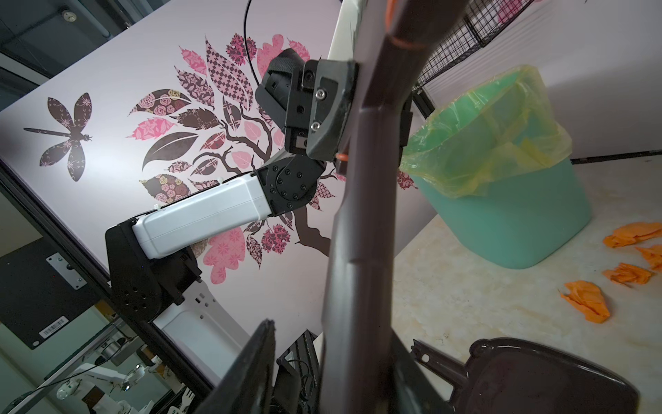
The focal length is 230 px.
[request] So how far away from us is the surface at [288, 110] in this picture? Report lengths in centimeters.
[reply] 19 centimeters.
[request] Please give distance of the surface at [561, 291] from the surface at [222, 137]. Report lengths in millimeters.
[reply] 777 millimeters.
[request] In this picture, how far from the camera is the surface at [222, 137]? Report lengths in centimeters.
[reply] 68 centimeters.
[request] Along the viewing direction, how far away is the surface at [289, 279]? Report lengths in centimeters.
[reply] 71 centimeters.
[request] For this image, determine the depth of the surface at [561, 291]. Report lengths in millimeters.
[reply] 338 millimeters.
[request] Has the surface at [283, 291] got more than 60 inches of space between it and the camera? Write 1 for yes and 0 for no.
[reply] 0
